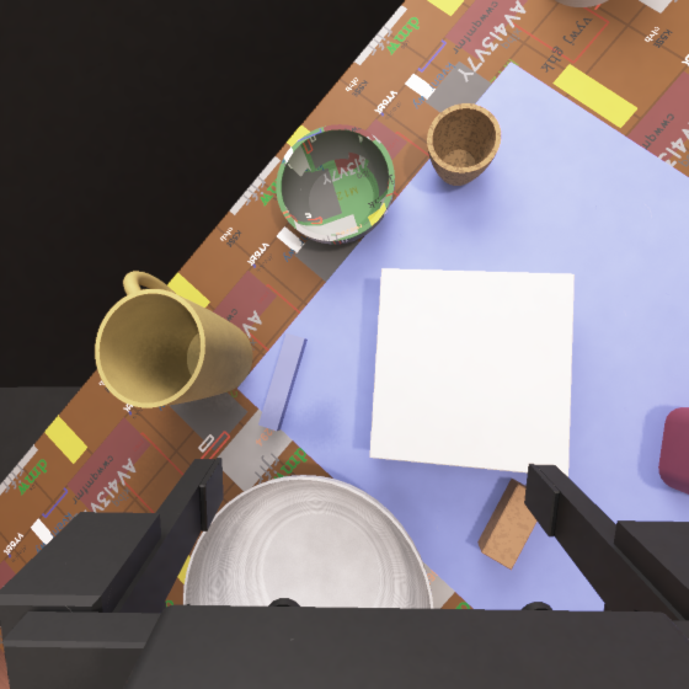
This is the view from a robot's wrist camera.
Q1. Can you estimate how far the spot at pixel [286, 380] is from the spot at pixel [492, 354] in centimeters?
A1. 16.4

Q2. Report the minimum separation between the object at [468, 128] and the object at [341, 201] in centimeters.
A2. 2.8

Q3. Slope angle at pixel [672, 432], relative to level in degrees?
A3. 90

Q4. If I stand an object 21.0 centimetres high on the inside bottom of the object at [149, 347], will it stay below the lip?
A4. No

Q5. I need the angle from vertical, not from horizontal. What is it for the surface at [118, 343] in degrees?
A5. 2

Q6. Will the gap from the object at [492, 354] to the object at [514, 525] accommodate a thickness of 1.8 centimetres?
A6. No

